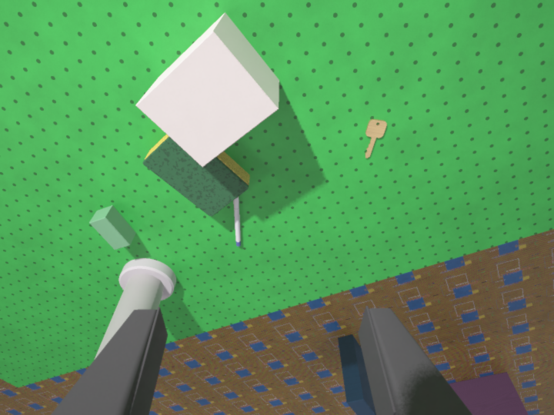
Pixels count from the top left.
Tell me which of the key seen at column 374, row 133 and the box seen at column 212, row 93 sits nearer to the lens.
box
Measure the straight-line distance from the block seen at column 112, row 227 to the pen seen at column 237, row 221. In centimeters, please. Just the number.
17.5
Please tell me the depth of the pen seen at column 237, row 221 as seen from the camera. In centimeters, please. Just the number.
52.8
